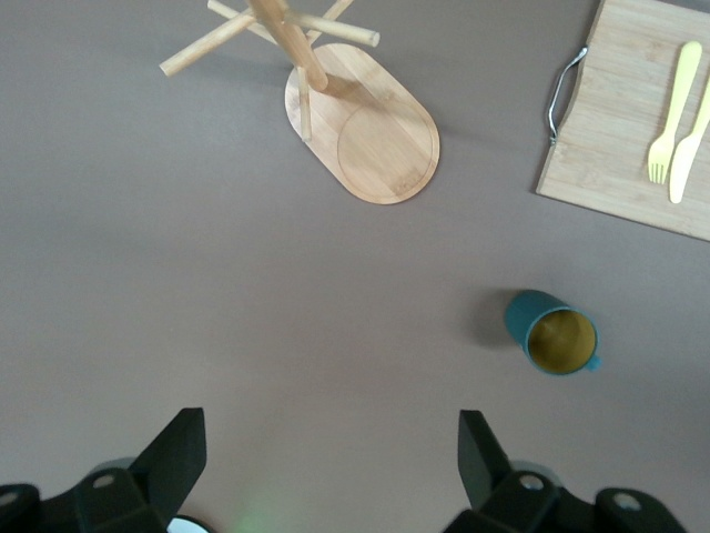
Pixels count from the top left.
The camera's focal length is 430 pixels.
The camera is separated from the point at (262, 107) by 22 inches.
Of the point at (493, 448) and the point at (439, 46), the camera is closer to the point at (493, 448).
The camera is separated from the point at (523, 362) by 23 inches.
